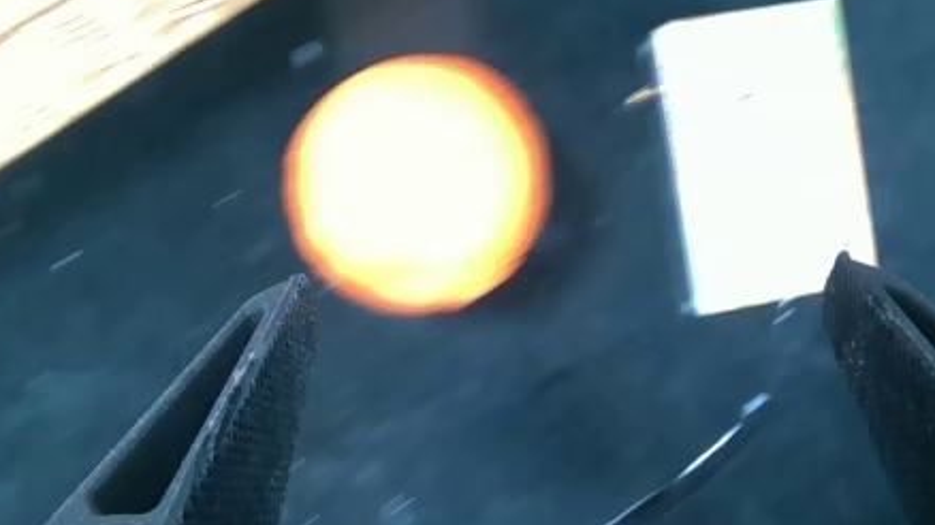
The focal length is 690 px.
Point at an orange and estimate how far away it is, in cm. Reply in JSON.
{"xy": [415, 156], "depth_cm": 17.4}
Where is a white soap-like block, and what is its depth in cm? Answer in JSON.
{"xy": [752, 67], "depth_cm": 23.1}
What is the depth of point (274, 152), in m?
0.235
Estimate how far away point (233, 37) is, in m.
0.231
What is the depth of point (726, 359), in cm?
25.4
